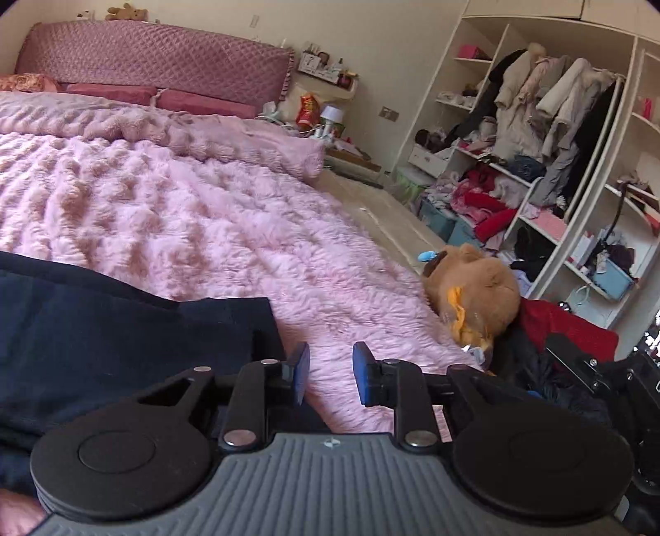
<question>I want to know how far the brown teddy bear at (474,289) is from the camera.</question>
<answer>roughly 42.4 cm</answer>
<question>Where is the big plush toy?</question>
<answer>It is on the floor next to the bed.</answer>
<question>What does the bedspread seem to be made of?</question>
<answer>It seems to be made of soft, fluffy faux fur.</answer>
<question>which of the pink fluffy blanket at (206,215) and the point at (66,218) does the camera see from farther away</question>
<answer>the pink fluffy blanket at (206,215)</answer>
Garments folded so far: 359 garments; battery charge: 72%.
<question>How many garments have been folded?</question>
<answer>359 garments have been folded so far.</answer>
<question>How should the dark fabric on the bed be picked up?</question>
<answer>Pinch a fold and lift gently.</answer>
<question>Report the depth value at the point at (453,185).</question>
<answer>roughly 200.8 cm</answer>
